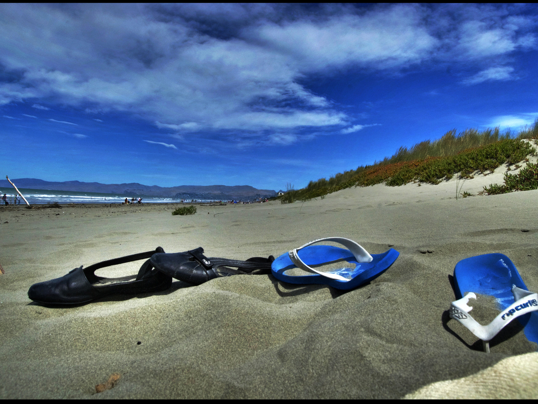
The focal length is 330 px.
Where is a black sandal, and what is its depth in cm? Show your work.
Position in the image: (99, 285)
Opposite edges: (29, 294), (170, 276)
Size in the image = √((170 - 29)² + (294 - 276)²) = 142 px
Real size ≈ 22.6 cm
Depth = focal length × real size / size in the image = 330 × 22.6 / 142 = 52.5 cm
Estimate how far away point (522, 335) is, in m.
0.36
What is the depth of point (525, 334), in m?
0.36
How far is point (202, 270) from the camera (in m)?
0.58
